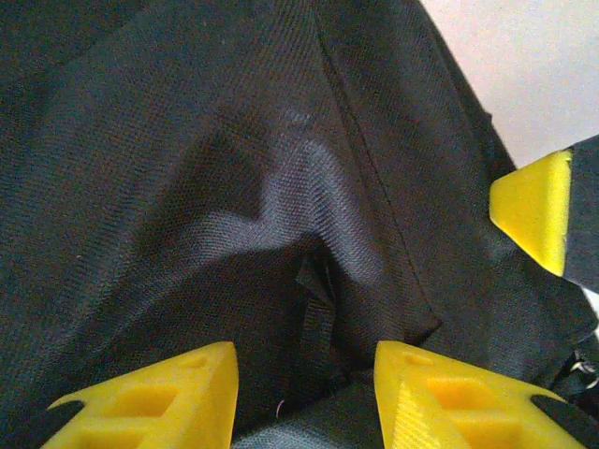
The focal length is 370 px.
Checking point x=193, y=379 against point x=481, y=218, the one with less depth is point x=193, y=379.
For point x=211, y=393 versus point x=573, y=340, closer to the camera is point x=211, y=393.
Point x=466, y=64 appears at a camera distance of 21.2 cm.
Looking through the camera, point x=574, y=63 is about 22.6 cm away.
